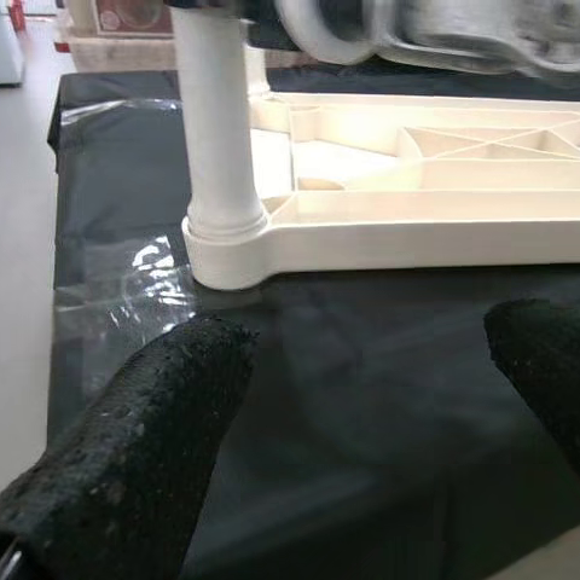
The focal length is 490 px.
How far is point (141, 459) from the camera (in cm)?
6.1
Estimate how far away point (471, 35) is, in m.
0.169
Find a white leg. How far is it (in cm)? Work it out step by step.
Location: (226, 212)
Opposite edges: (185, 127), (249, 122)
Size in the image = √((249 - 185)² + (127 - 122)²) = 64 px
Actual size ≈ 3.5 cm
Distance = focal length · actual size / size in the image = 490 · 3.5 / 64 = 26.8 cm
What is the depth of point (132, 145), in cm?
51.1
